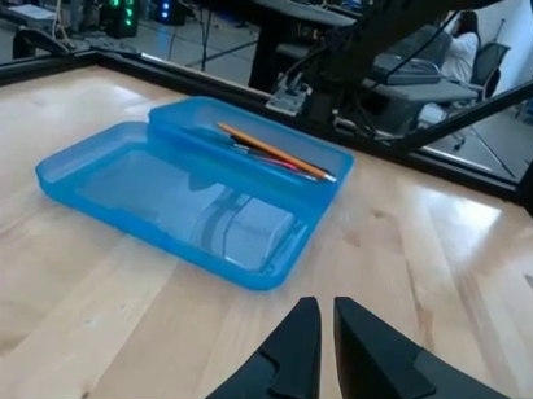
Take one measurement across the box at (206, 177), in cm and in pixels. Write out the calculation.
Physical size ≈ 22.3 cm
Edge pixels: (104, 130), (314, 228)
Size in pixels = √((314 - 104)² + (228 - 130)²) = 232 px
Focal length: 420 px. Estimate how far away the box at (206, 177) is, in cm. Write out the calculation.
Depth = focal length × physical size / size in pixels = 420 × 22.3 / 232 = 40.4 cm
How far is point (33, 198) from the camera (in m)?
0.33
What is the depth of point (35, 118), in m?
0.45
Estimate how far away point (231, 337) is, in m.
0.26
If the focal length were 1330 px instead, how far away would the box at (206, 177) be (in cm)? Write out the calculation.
Depth = focal length × physical size / size in pixels = 1330 × 22.3 / 232 = 127.8 cm
